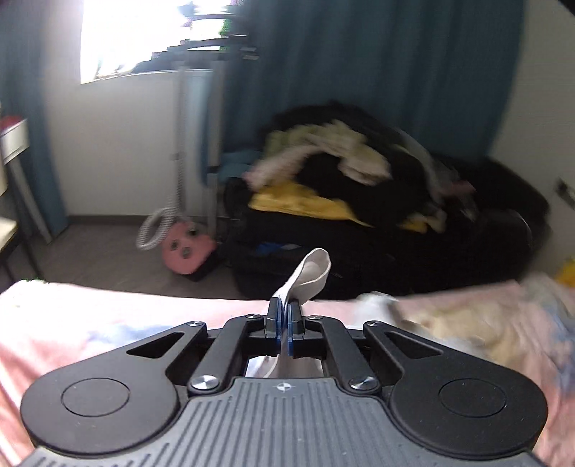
[request] Which object has the greater depth, point (x=442, y=117) or point (x=274, y=56)?
[reply] Point (x=442, y=117).
[request] Next: depth of point (x=221, y=174) minus depth of point (x=315, y=445). In cm, please.
[reply] 86.4 centimetres.
[request] For my depth test, please say which of point (x=291, y=231) and point (x=508, y=176) is the farther object.
[reply] Point (x=508, y=176).
[request] Need depth of point (x=499, y=360) from the camera. In cm, please.
[reply] 31.5 centimetres.
[request] What's the distance between point (x=291, y=231) and point (x=508, y=176), in cm?
[reply] 131.2 centimetres.
